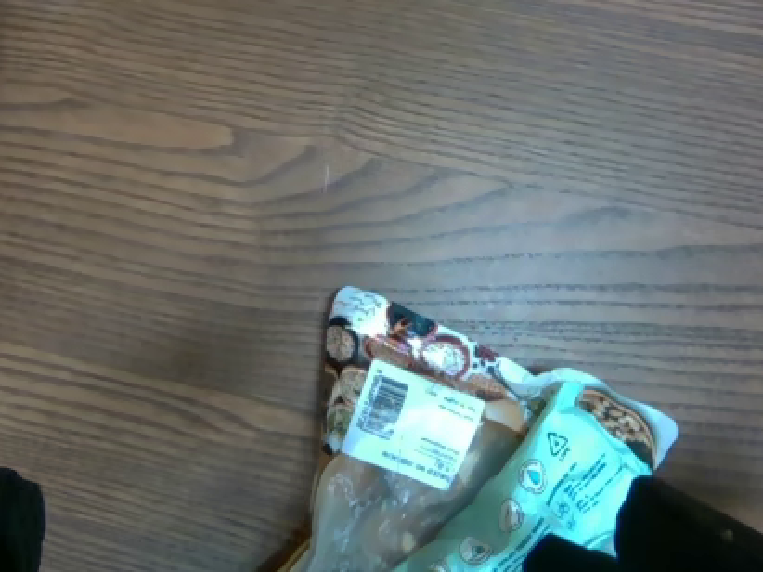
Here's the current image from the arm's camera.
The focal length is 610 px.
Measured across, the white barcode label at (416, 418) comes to 4.8 centimeters.
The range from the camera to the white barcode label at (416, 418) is 24.0 centimeters.
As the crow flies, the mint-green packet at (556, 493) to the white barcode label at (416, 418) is 5.9 centimeters.
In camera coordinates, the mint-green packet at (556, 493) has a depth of 22.8 centimeters.
